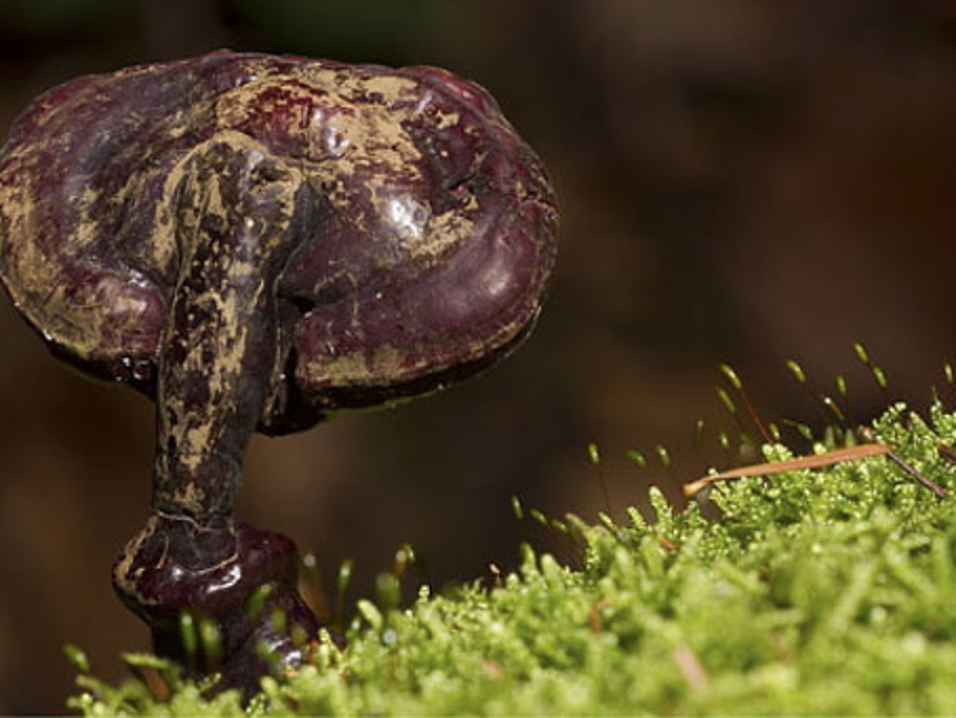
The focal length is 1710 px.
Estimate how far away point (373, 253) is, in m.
0.162
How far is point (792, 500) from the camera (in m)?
0.165
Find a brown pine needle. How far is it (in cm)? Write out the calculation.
Location: (792, 464)
Edge pixels: (685, 485), (889, 447)
Span in the image = √((889 − 685)² + (485 − 447)²) = 208 px
Actual span ≈ 2.0 cm
Distance from the camera = focal length × actual span ÷ span in the image = 1710 × 2.0 ÷ 208 = 16.4 cm
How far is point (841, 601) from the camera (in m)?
0.125
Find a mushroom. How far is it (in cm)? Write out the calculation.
Location: (264, 285)
Edge pixels: (125, 601), (359, 70)
Span in the image = √((359 − 125)² + (601 − 70)²) = 580 px
Actual span ≈ 5.6 cm
Distance from the camera = focal length × actual span ÷ span in the image = 1710 × 5.6 ÷ 580 = 16.5 cm
